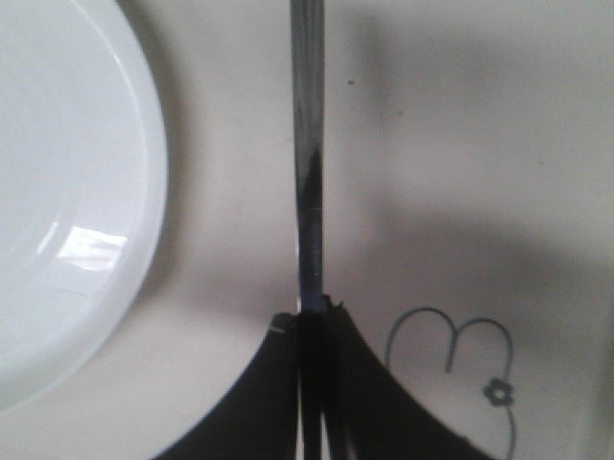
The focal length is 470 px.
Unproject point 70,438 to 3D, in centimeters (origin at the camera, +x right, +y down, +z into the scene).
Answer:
(-8.9, 8.4, 18.2)

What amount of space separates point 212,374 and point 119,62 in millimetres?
116

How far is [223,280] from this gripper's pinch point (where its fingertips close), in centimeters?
7.0

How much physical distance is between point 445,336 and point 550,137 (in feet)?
0.28

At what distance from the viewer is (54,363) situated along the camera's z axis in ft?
0.56

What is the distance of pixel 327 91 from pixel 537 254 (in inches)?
3.97

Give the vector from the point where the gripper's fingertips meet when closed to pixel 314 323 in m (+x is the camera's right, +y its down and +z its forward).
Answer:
(0.000, -0.006, 0.003)

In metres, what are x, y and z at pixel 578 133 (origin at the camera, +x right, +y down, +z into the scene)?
(0.102, -0.032, 0.178)

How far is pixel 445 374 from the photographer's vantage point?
18.3 cm

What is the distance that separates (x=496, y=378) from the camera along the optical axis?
184mm

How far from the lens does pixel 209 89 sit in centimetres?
17.4

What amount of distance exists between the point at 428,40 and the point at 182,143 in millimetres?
98

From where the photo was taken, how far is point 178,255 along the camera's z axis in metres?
0.18

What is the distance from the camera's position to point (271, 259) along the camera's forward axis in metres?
0.18

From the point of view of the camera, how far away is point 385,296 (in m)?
0.18

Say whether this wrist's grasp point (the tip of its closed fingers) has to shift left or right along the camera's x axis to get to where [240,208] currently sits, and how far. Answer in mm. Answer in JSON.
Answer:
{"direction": "left", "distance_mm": 27}

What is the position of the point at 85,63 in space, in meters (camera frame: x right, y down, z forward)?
(-0.076, -0.054, 0.167)

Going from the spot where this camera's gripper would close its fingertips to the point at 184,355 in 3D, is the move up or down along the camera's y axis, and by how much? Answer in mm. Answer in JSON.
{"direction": "down", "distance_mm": 19}

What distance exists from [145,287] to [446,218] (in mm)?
116

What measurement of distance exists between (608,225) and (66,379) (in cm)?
20.6

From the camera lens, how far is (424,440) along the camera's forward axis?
0.211ft

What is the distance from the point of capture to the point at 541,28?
0.18m
